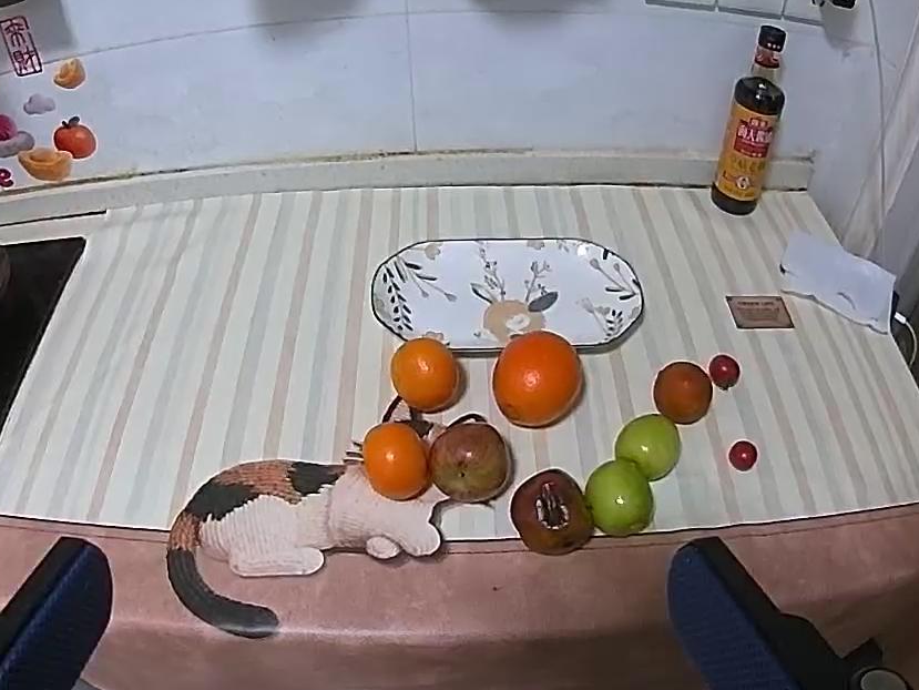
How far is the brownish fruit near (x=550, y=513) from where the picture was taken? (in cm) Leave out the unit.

48.6

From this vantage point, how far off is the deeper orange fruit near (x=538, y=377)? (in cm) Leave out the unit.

56.7

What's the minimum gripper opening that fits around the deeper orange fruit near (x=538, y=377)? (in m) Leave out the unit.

0.078

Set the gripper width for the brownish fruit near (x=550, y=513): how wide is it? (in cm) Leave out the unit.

5.7

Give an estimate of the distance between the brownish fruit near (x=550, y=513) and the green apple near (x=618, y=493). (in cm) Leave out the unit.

6.0

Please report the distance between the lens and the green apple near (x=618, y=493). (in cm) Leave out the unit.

49.8

